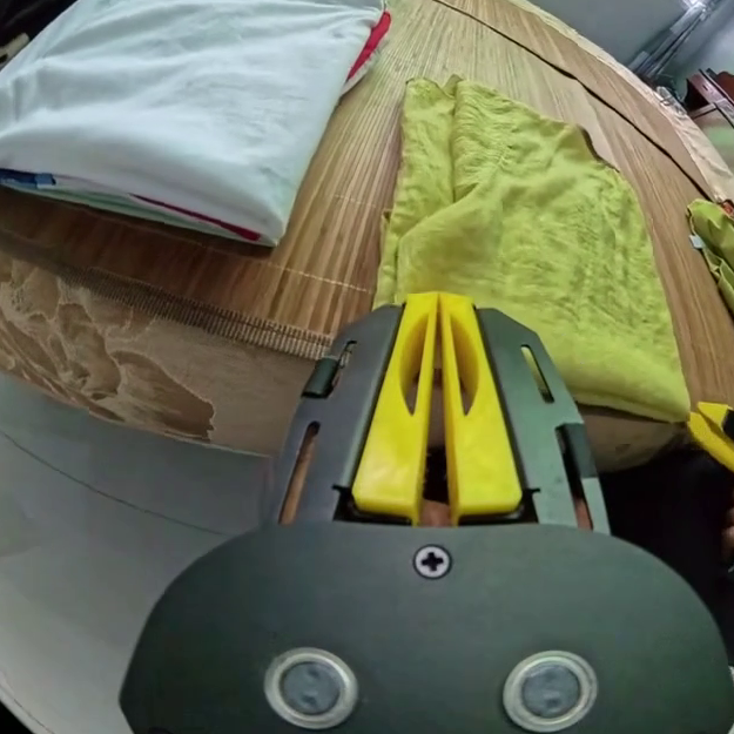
1. Which is further into the scene, pixel column 285, row 516 or pixel column 281, row 332? Tell me briefly.
That's pixel column 281, row 332.
2. Which is further into the scene, pixel column 421, row 35 or pixel column 273, row 58? Tell me briefly.
That's pixel column 421, row 35.
3. Which is further into the scene, pixel column 614, row 421 or pixel column 196, row 280? Tell me briefly.
That's pixel column 614, row 421.
4. How far away from the viewer does pixel column 224, row 130 sit? Measure in cm. Tell me briefly.
That's 15.8cm.
5. Give the 3D distance separating pixel column 421, row 35 and pixel column 273, row 58. Measure in cm. Tell me briefly.
The distance is about 37.5cm.
6. Any idea how far pixel column 196, row 280 is from pixel column 224, row 130? Measure in cm. Tell me briefly.
Straight line: 9.3cm.
